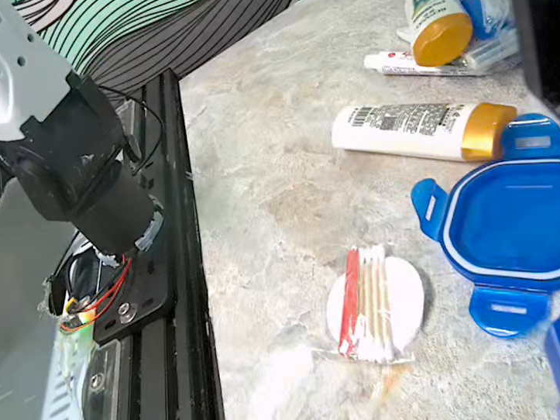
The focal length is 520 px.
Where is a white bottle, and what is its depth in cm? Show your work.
Pixel: (431, 131)
Edge pixels: (331, 132), (503, 132)
Apparent span = 503 - 331 = 172 px
Real span ≈ 11.4 cm
Depth = focal length · real span / apparent span = 520 · 11.4 / 172 = 34.5 cm
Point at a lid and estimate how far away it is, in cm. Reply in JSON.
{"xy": [518, 222], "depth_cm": 28.7}
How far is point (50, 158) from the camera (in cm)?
37.1
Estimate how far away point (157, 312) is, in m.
0.387
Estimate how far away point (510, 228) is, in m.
0.287
